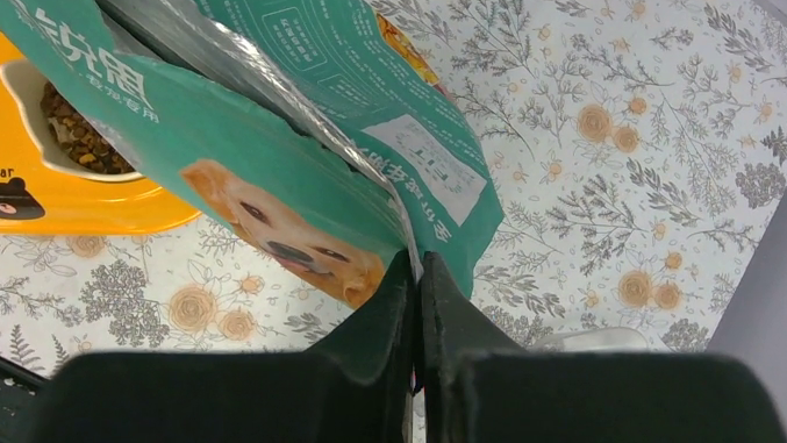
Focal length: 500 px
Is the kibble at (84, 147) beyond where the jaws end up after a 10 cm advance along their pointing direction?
Yes.
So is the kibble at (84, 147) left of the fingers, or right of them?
Left, I think.
